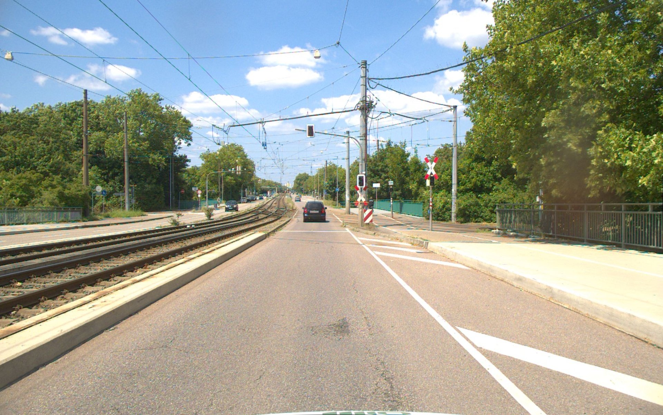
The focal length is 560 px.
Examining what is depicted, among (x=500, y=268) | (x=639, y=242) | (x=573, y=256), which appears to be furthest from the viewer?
(x=639, y=242)

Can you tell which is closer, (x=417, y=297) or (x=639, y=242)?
(x=417, y=297)

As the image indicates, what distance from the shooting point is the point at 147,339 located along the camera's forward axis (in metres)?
6.32

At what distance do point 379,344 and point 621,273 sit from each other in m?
6.32

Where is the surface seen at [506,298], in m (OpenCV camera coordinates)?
(2.84, 1.51, 9.37)

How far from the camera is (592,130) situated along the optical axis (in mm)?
17632

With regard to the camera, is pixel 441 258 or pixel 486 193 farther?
pixel 486 193

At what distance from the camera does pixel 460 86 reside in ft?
69.1

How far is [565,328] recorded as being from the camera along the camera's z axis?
7.09m

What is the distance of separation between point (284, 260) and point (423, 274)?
4.38m

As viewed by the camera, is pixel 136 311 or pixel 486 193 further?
pixel 486 193

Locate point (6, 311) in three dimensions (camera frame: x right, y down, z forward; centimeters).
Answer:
(-419, 129, 707)

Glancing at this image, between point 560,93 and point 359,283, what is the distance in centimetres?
988

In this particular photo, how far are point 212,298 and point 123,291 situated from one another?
55.5 inches

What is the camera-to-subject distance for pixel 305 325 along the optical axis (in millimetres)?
7126

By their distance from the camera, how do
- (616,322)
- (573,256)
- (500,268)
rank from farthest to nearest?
(573,256) > (500,268) > (616,322)

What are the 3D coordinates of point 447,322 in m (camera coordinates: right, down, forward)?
(1.47, 1.49, 7.40)

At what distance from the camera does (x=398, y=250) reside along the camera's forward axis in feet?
62.9

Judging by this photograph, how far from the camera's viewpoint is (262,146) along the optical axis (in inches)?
1703

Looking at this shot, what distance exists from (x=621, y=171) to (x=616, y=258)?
3277 mm

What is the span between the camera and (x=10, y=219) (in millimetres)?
39127

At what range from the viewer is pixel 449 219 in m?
43.5

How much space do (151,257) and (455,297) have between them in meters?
9.00
